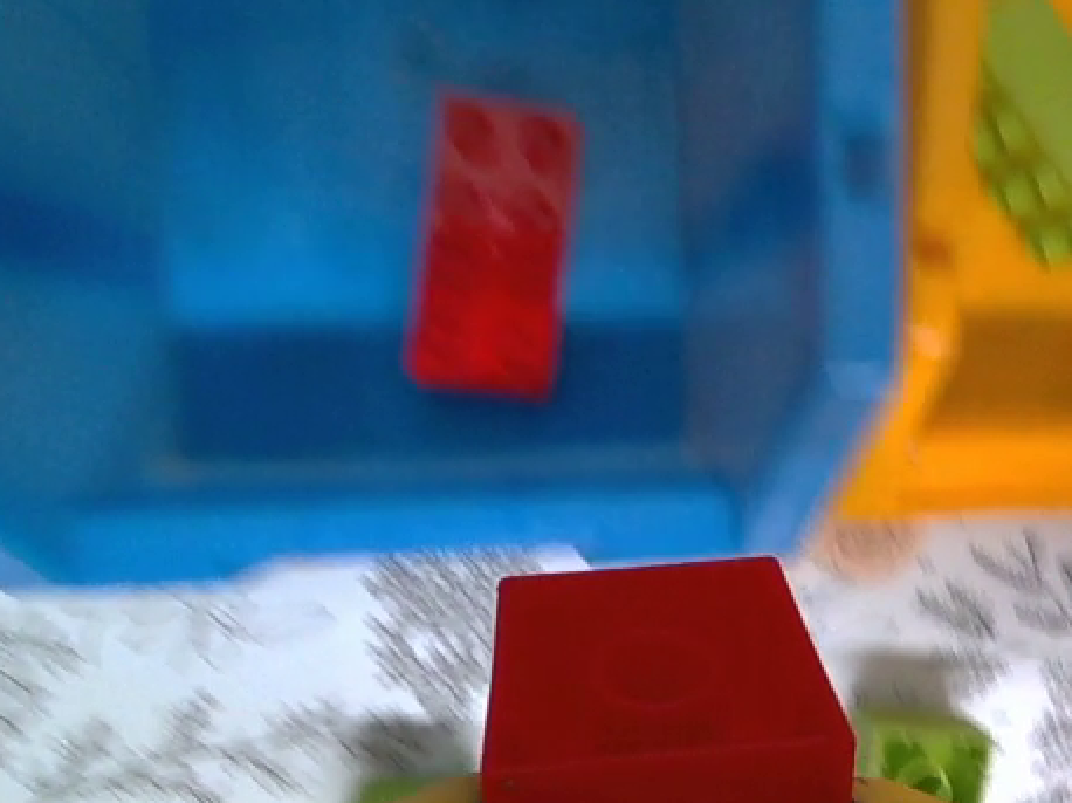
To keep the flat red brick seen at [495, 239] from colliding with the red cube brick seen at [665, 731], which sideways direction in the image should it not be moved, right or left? right
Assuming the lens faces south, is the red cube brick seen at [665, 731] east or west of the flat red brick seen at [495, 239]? west
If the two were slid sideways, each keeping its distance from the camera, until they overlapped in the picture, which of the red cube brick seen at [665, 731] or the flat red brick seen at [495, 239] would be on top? the red cube brick
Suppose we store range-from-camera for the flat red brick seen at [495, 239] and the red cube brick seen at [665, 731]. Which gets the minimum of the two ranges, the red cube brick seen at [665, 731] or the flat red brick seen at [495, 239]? the red cube brick
